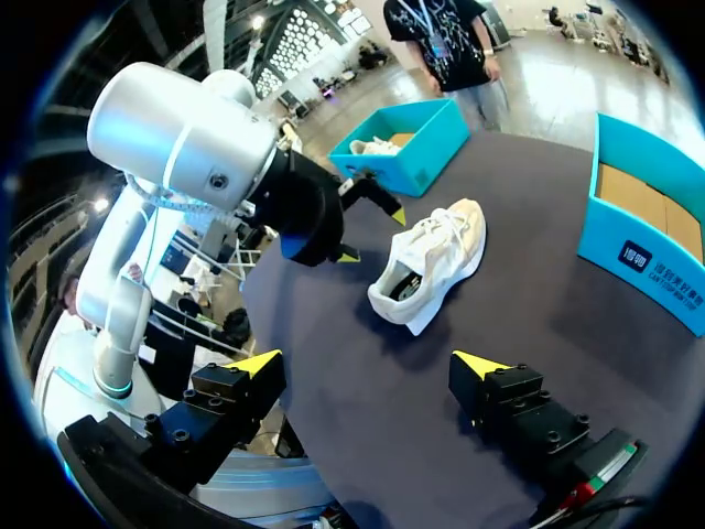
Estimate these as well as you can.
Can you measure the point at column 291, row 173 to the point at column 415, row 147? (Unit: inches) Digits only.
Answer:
16.4
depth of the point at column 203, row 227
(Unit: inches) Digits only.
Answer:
104.8
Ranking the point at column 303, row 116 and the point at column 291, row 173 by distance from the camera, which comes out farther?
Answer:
point at column 303, row 116
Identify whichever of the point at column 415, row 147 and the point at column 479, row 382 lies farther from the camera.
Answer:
point at column 415, row 147
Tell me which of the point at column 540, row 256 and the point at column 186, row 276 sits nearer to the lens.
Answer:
point at column 540, row 256
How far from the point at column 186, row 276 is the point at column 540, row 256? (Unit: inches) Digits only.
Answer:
195.4
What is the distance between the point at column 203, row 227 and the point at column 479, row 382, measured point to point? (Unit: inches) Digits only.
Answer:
141.2
